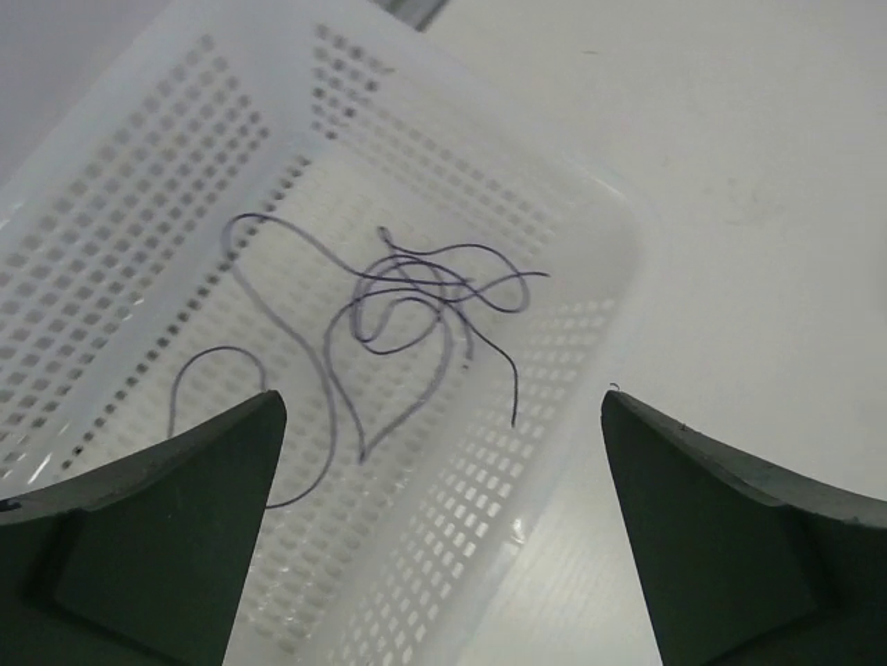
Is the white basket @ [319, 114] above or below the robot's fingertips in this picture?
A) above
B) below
A) above
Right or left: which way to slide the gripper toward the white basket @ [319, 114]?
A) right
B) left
B) left
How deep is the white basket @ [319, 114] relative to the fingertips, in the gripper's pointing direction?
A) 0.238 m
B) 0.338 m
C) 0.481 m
A) 0.238 m
